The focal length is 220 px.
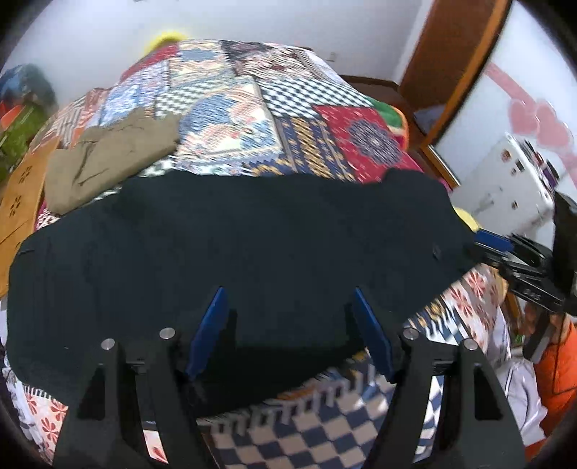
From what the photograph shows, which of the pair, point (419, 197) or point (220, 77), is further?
point (220, 77)

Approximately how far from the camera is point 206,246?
0.594ft

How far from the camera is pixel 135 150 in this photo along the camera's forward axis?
0.274 metres

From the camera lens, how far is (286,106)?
1.160 feet

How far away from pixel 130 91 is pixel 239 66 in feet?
1.016

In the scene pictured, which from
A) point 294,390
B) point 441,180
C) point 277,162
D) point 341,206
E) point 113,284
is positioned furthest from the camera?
point 441,180

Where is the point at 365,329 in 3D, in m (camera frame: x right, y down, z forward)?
(0.034, 0.043, 0.089)

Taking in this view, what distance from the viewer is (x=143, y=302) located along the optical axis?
0.498ft

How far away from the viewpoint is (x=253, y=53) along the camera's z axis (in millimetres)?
476

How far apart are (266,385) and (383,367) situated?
0.087 metres

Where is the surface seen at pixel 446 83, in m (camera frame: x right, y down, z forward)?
(1.342, -1.283, 1.197)

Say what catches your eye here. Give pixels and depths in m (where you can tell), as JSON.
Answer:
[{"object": "patchwork quilt", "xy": [288, 118], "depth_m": 0.329}, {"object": "white appliance", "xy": [505, 188]}]

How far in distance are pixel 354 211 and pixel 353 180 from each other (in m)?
0.103

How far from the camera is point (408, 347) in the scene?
0.209 ft

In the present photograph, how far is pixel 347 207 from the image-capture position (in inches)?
8.92

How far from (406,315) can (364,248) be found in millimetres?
73

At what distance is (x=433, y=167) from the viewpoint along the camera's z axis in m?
1.193

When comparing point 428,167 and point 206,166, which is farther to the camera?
point 428,167
